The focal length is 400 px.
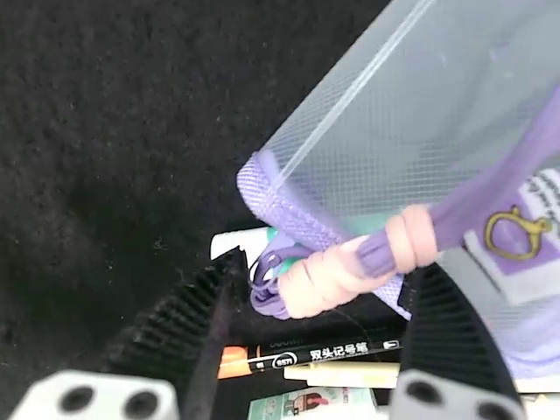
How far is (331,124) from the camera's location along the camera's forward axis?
13.8 centimetres

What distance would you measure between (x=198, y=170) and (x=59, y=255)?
7.7 centimetres

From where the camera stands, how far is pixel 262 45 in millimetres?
131

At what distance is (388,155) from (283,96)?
0.04 m

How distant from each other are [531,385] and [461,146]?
11.1cm

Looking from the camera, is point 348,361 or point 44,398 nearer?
point 44,398

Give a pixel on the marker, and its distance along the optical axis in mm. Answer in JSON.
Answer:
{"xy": [324, 354], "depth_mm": 171}

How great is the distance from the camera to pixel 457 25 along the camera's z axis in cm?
12.3

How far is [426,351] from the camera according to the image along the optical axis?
0.287 feet

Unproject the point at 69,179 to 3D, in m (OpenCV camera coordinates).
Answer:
(-0.081, -0.010, 0.158)

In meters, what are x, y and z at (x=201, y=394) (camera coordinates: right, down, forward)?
(-0.017, 0.043, 0.090)

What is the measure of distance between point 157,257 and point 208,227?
1.12 inches

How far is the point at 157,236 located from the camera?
165 mm

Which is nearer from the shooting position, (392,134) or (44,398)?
(44,398)

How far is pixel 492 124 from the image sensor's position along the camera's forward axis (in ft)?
0.42

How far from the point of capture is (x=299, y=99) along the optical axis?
137 mm

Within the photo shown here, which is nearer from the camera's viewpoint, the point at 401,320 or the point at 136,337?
the point at 136,337

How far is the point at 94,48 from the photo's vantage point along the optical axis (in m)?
0.14
